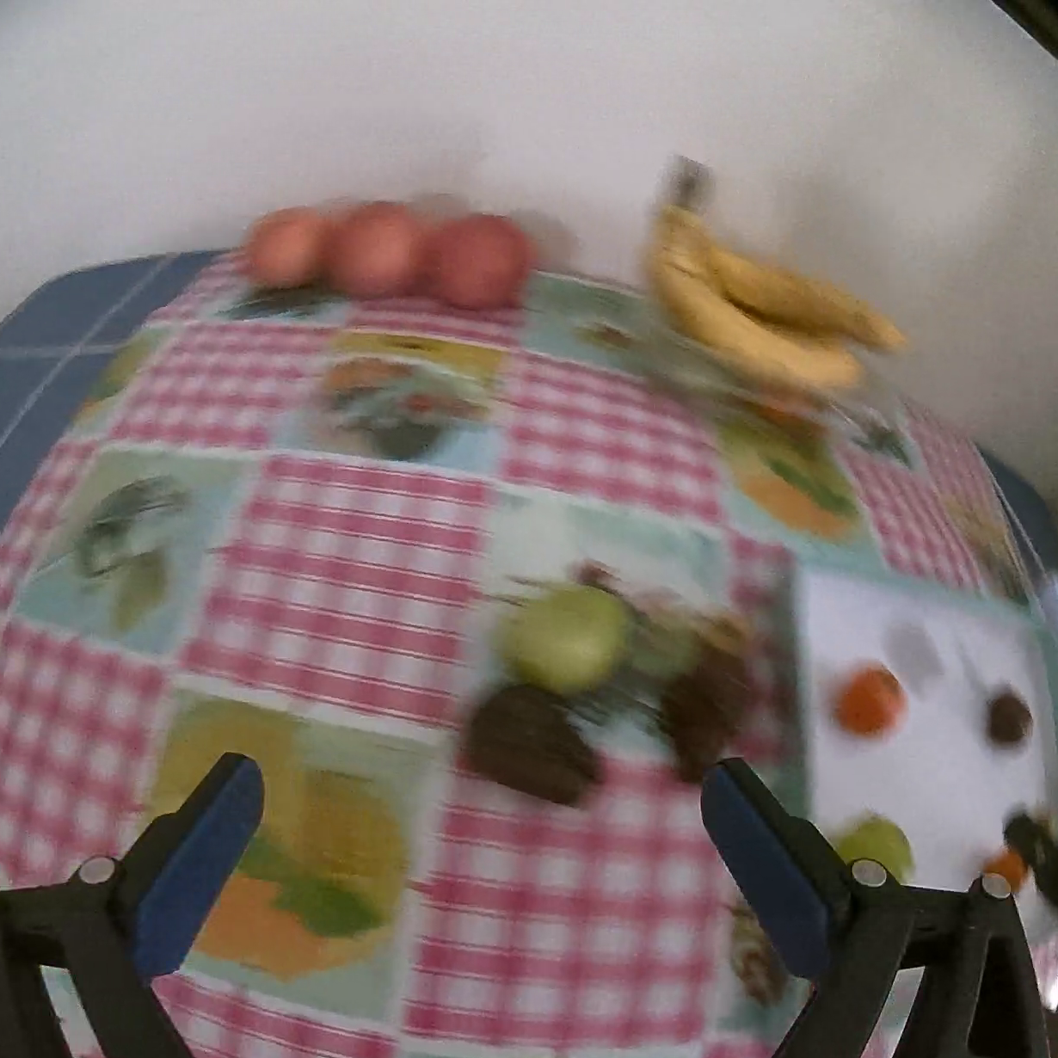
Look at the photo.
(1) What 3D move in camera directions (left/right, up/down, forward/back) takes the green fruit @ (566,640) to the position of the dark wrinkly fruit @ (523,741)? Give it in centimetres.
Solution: left: 1.7, down: 3.3, back: 1.6
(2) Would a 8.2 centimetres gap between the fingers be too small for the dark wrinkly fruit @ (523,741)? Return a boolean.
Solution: false
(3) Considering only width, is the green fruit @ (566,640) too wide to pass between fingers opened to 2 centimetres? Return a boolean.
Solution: true
